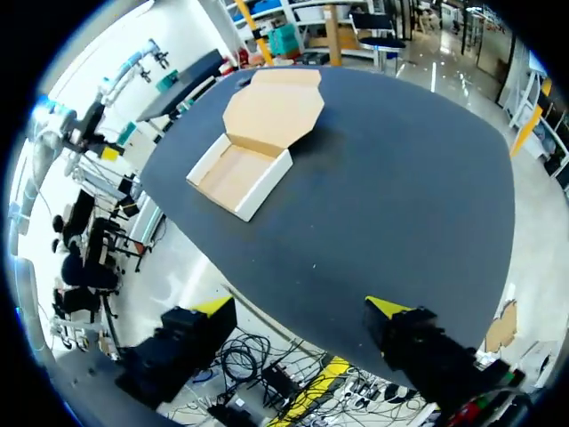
### Need the camera-distance difference: the point at (197,177) minus the point at (432,181). Use meters. No need to be exact. Digits only.
0.12

### Which of the point at (253,151) and the point at (341,341) is at the front, depth-wise?
point at (341,341)

### What's the distance between the point at (288,260) and the point at (197,177)? Use meters. No need to be exact. Digits only.
0.30

### Report the depth value at the point at (408,187). Use meters. No need to be exact. Digits only.
0.27

### How far is the point at (288,260) from me, looking through this camera? Use meters. No need to be exact. Digits only.
0.29

